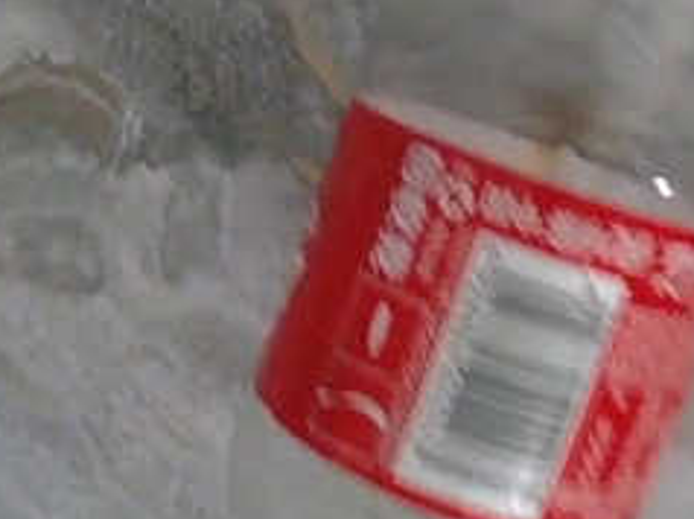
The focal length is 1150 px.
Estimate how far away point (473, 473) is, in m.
0.145
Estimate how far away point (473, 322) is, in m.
0.144
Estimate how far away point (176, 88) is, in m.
0.211
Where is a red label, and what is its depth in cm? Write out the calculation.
Position in the image: (491, 339)
Edges: (305, 258), (681, 409)
Apparent size = sqrt((681 - 305)^2 + (409 - 258)^2) = 405 px
Real size: about 5.5 cm
Distance = focal length * real size / apparent size = 1150 * 5.5 / 405 = 15.6 cm
